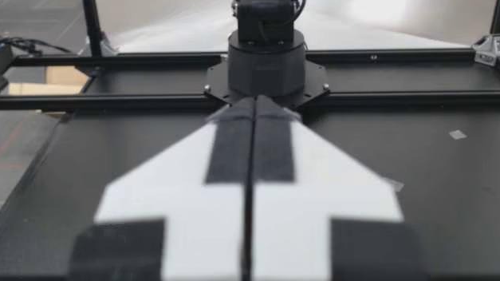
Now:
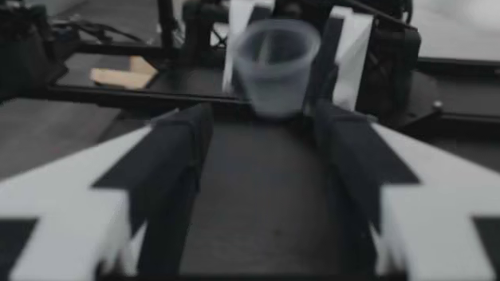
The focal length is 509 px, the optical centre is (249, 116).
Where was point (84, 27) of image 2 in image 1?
[15, 43]
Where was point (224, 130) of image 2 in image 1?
[158, 121]
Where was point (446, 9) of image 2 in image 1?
[330, 9]
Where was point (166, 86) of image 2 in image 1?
[99, 90]
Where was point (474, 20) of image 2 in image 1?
[353, 17]
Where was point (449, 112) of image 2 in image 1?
[335, 92]
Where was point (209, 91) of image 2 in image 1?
[140, 91]
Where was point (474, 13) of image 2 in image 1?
[352, 11]
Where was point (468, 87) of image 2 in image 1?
[351, 71]
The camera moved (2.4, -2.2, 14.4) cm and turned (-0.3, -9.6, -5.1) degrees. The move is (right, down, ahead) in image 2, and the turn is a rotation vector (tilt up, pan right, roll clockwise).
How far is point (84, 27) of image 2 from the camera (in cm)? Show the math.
Same point in image 1: (15, 43)
Lens distortion: small
With the camera's turn undone = (15, 43) rotated by (0.3, 9.6, 5.1) degrees = (118, 29)
Disparity in x = 118 - 84 = 34 px
Pixels from centre = 118 - 249 = -131 px
Depth = (focal length * move right - pixels from centre * move ahead) / disparity = (509 * 2.4 - (-131) * 14.4) / 34 = (1221.6 - (-1886.4)) / 34 = 3108 / 34 = 91.4 cm
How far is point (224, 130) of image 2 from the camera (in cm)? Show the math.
Same point in image 1: (158, 121)
Lens distortion: small
With the camera's turn undone = (158, 121) rotated by (0.3, 9.6, 5.1) degrees = (244, 114)
Disparity in x = 244 - 224 = 20 px
Pixels from centre = 244 - 249 = -5 px
Depth = (focal length * move right - pixels from centre * move ahead) / disparity = (509 * 2.4 - (-5) * 14.4) / 20 = (1221.6 - (-72)) / 20 = 1293.6 / 20 = 64.7 cm
